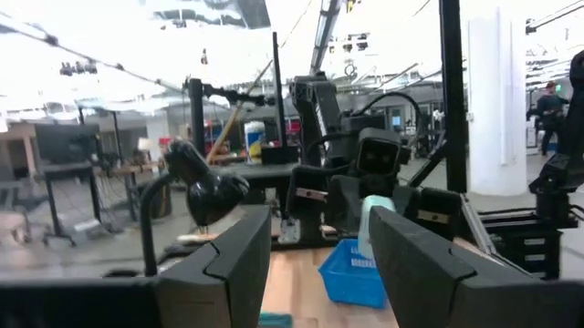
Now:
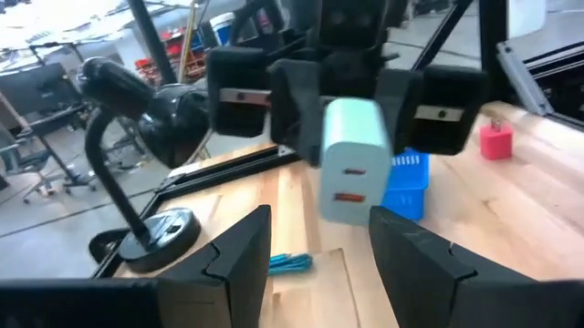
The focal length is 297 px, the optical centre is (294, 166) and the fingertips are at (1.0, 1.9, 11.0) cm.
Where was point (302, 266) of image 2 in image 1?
[284, 323]
